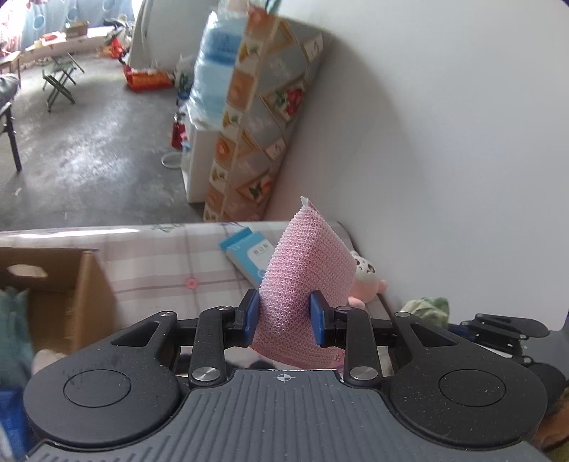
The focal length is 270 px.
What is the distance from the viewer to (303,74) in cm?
51.7

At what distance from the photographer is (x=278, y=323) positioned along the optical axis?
0.429 ft

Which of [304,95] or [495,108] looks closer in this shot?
[495,108]

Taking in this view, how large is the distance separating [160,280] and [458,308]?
0.45m

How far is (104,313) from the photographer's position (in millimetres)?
260

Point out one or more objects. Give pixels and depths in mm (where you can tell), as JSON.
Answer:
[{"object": "plain white wall", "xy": [444, 141], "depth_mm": 341}, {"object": "table", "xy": [160, 266], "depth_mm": 374}, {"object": "folding stool", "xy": [58, 83]}, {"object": "patterned panel", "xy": [263, 117], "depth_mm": 577}, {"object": "pink sponge", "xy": [306, 270], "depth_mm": 137}, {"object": "grey concrete floor", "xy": [89, 166], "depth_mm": 978}]

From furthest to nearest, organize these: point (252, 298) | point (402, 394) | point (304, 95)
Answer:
point (304, 95), point (252, 298), point (402, 394)

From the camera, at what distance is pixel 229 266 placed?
1.368 ft

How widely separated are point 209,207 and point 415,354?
0.87 metres

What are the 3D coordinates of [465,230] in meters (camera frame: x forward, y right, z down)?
(0.328, 0.262, -0.007)

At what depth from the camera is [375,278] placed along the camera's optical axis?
41.5 centimetres

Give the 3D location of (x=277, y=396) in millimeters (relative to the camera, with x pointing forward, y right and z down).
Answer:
(55, -2, 38)

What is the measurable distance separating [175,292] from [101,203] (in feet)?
2.69

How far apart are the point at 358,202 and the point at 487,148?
0.29 meters

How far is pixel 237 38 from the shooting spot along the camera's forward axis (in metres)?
0.60

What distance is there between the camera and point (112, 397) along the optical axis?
45mm

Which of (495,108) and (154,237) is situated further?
(154,237)

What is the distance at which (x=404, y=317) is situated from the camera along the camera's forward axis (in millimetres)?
94
